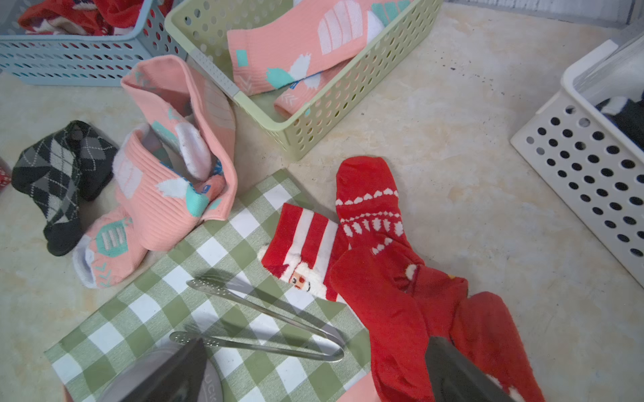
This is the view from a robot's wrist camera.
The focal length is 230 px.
The blue basket at pixel (69, 59) appears at a camera distance of 29.6 cm.
Seen from the camera, the spot at pixel (479, 381) lies at a depth of 6.7 cm.
Out of the spot at pixel (225, 187) and the spot at pixel (224, 20), the one further from the camera is the spot at pixel (224, 20).
The real-world distance between the blue basket at pixel (69, 59) and the bench at pixel (453, 139) is approximately 50.4 cm.
The distance from the camera to the bench at pixel (453, 139) comes out to 27.8 cm.
